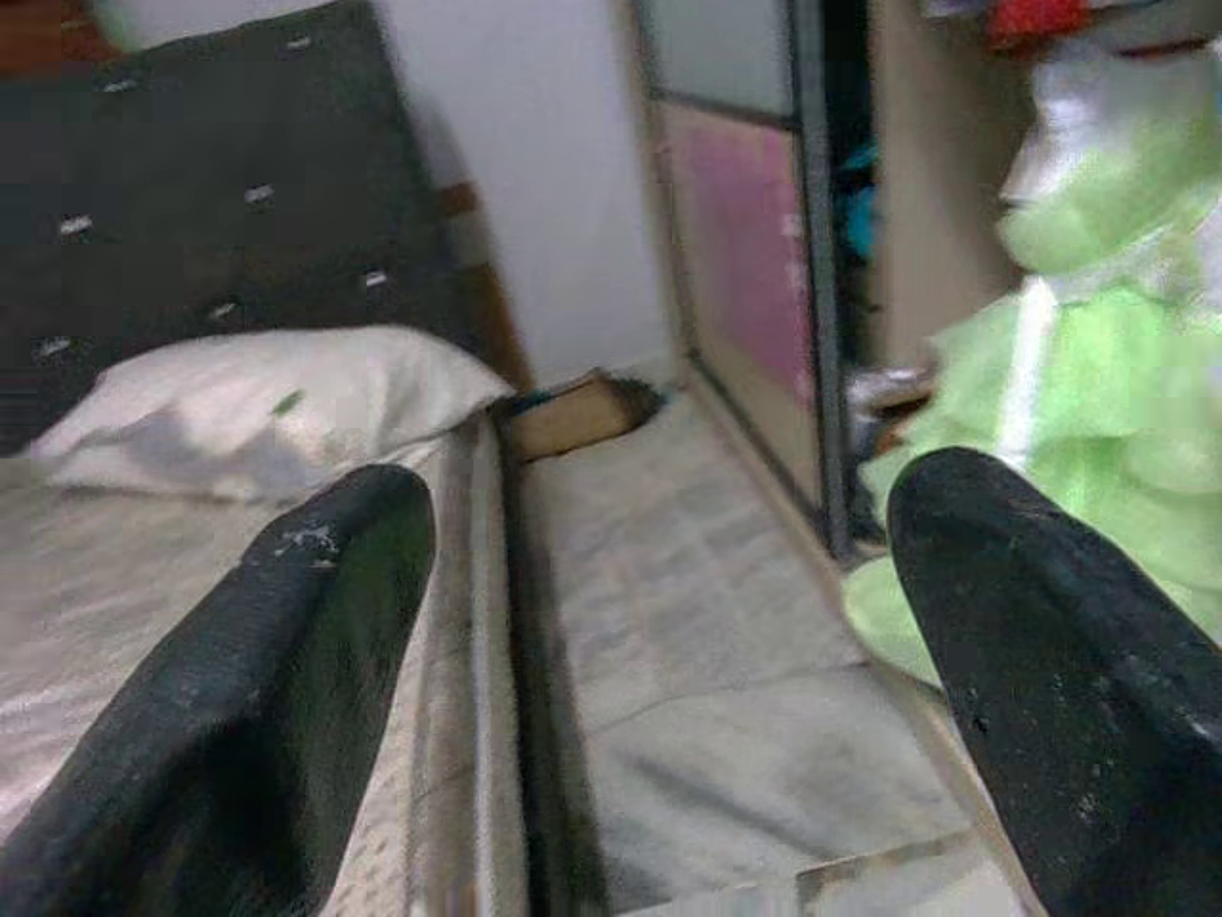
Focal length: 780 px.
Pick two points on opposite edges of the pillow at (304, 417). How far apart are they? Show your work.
True size ≈ 58.4 cm
Endpoints: (51, 428), (480, 410)
Size in the image = √((480 - 51)² + (428 - 410)²) = 429 px
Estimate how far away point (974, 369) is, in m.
0.716
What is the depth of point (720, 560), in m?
1.261
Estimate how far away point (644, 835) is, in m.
0.896
